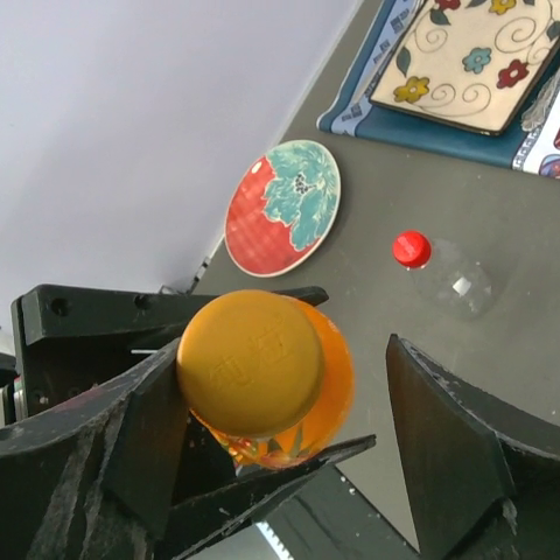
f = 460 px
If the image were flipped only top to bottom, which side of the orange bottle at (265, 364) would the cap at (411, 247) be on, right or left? Right
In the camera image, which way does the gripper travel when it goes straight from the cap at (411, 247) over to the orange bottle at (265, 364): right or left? Left
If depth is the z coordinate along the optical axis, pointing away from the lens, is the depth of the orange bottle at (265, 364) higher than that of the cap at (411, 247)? No
